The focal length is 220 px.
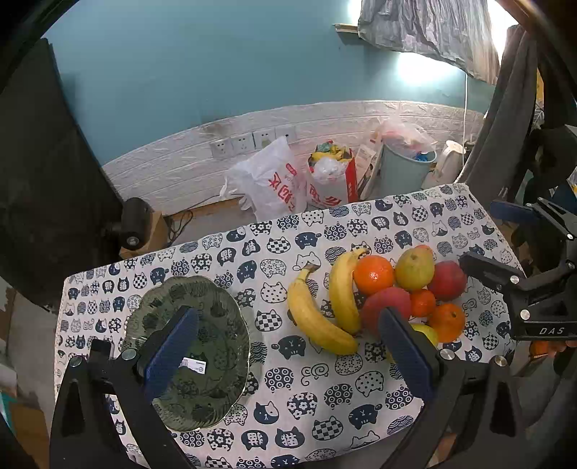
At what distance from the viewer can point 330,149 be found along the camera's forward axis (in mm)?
802

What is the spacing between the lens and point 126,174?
73.0 centimetres

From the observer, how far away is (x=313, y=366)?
0.272 meters

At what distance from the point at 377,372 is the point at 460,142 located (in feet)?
4.463

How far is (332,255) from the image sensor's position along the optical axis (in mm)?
385

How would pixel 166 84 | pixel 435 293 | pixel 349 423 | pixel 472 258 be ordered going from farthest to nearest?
1. pixel 166 84
2. pixel 435 293
3. pixel 349 423
4. pixel 472 258

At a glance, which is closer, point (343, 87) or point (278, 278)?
point (278, 278)

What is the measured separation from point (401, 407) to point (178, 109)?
3.183 feet

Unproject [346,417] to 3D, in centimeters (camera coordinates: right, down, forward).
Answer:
(7.8, 23.0, 21.9)

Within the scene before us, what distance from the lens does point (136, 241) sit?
742 millimetres

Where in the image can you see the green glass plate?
(216, 397)

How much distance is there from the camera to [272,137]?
31.18 inches

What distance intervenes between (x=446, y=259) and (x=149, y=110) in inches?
38.73

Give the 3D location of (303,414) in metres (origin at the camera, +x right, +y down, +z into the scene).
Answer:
(0.021, 0.221, 0.224)

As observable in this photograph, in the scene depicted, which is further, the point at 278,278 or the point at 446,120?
the point at 446,120

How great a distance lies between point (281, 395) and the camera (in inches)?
9.47

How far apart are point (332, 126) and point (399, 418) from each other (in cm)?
92.6

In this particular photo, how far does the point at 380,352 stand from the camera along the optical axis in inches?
11.06

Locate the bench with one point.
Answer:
[289, 415]
